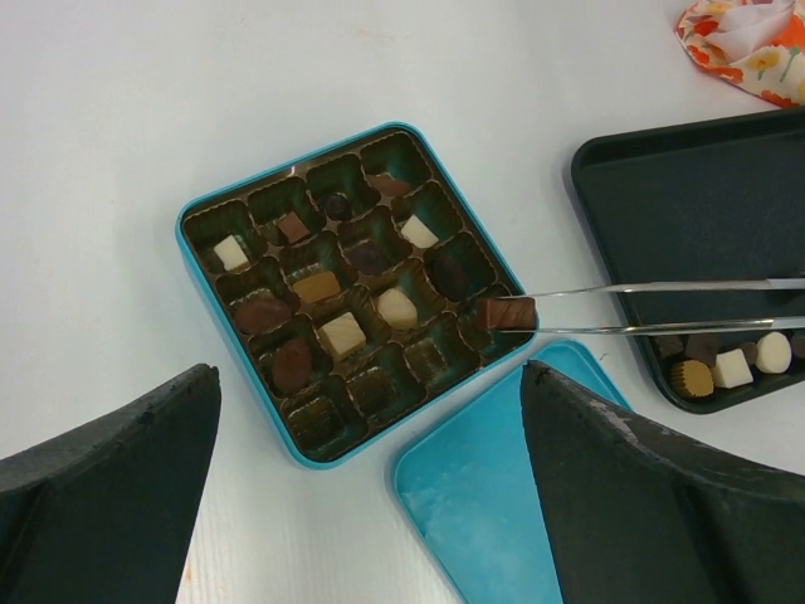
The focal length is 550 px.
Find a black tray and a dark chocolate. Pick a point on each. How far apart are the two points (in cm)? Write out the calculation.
Black tray: at (735, 198), depth ≈ 50.4 cm
Dark chocolate: at (291, 371), depth ≈ 34.5 cm
Offset across the image ≈ 41.5 cm
Depth offset = 50.4 - 34.5 = 15.9 cm
Straight-line distance = sqrt(offset across the image^2 + depth offset^2) = sqrt(41.5^2 + 15.9^2) = 44.4 cm
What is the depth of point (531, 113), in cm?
48.3
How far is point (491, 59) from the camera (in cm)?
49.2
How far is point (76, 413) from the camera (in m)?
0.34
